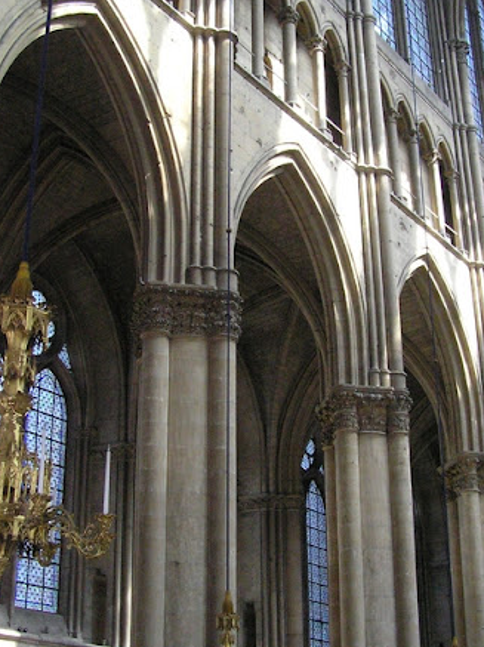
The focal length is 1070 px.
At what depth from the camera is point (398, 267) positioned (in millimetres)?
20481

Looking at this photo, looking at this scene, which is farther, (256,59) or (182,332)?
(256,59)

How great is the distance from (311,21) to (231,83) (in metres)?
4.50

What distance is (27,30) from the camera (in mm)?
13275

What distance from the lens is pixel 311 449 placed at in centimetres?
2841

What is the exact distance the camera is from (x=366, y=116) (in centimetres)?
2047

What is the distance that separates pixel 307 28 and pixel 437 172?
5288mm

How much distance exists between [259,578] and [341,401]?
815 cm

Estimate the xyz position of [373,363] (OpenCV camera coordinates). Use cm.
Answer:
(230, 70, 1857)

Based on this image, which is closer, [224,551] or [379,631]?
[224,551]

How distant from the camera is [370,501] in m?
17.5

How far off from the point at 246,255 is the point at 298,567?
790 cm

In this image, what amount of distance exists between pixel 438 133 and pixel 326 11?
4.93 metres

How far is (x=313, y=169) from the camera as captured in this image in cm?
1843

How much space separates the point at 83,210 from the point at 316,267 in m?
4.90

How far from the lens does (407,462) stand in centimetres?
1823

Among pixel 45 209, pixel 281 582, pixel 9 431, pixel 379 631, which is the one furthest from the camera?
pixel 281 582

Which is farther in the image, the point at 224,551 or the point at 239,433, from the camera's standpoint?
the point at 239,433

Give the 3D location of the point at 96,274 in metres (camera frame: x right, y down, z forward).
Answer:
(-3.08, -1.04, 22.80)

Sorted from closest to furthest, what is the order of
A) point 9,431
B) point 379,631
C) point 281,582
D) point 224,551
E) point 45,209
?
point 9,431 → point 224,551 → point 379,631 → point 45,209 → point 281,582

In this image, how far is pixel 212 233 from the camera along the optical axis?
14900 millimetres

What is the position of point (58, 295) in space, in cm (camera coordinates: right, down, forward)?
(-385, -59, 2250)

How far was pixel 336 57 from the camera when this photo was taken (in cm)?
2073
